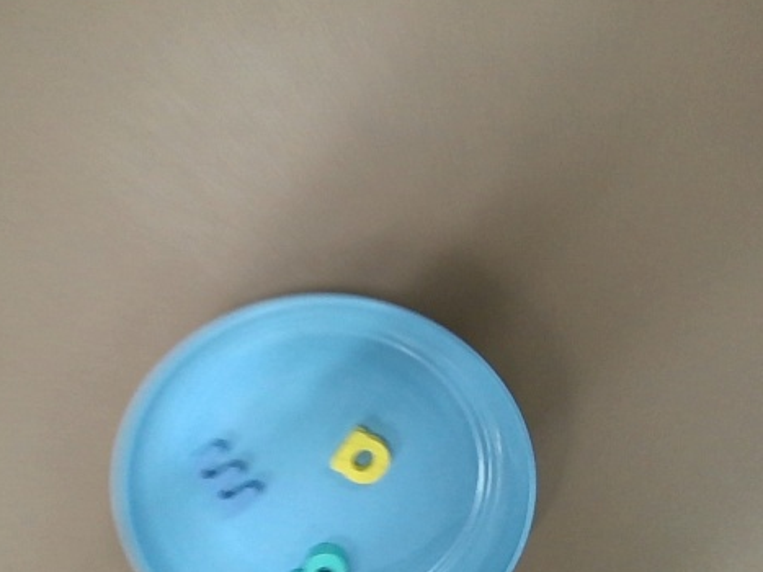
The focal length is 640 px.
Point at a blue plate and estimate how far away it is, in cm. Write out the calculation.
Position in the image: (322, 481)
Opposite edges: (111, 482), (535, 482)
Size in pixels = 535 - 111 = 424 px
Physical size ≈ 20.0 cm
Depth = focal length · physical size / size in pixels = 640 · 20.0 / 424 = 30.2 cm
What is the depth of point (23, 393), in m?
0.316
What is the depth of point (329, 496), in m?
0.323
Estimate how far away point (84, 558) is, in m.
0.343
